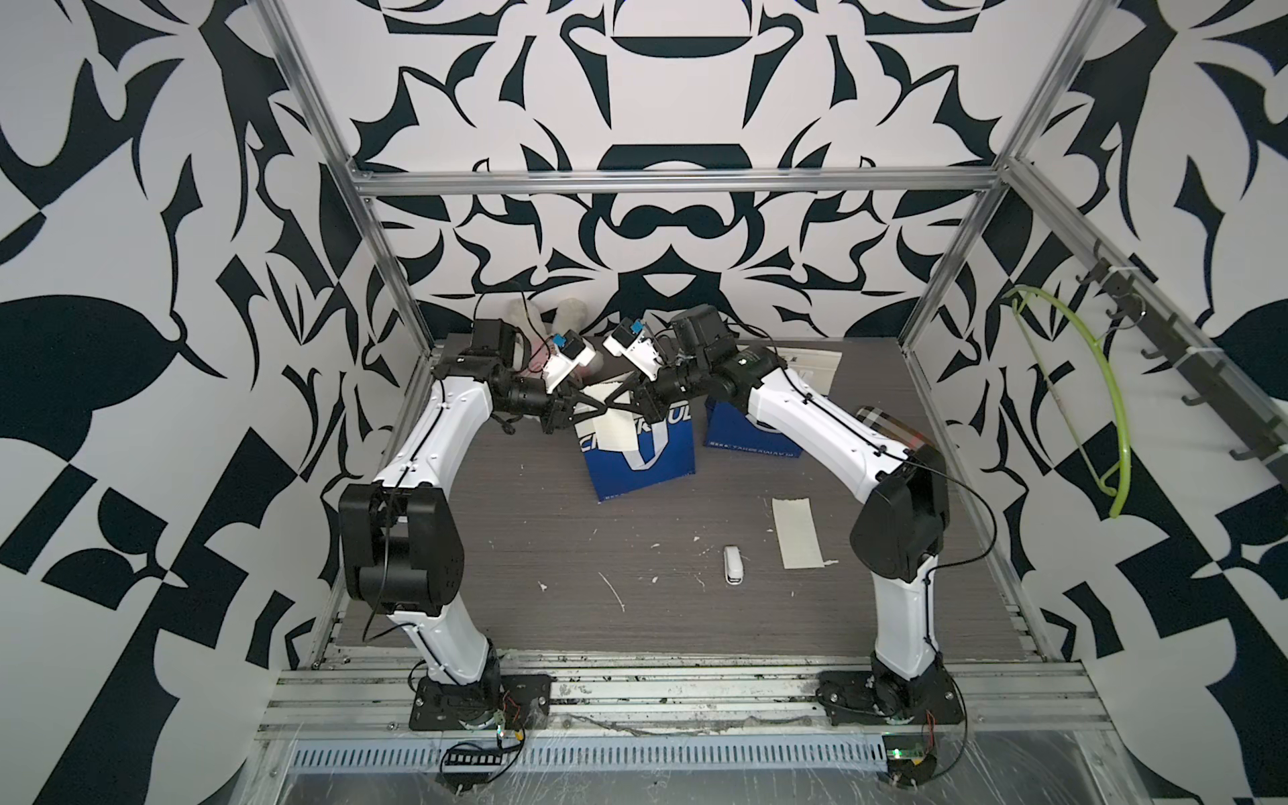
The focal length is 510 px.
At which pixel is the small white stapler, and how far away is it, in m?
(734, 572), 0.847 m
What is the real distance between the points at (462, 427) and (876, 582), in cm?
51.7
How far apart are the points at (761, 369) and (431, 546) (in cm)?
41.4
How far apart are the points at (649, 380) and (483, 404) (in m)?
0.232
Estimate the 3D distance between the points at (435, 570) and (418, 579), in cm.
2.5
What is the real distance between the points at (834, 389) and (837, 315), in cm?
40.2
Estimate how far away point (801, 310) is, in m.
1.214
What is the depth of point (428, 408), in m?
0.573
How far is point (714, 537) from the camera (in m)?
0.919
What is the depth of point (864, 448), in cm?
53.7
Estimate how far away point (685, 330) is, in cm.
68.0
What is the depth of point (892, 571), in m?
0.531
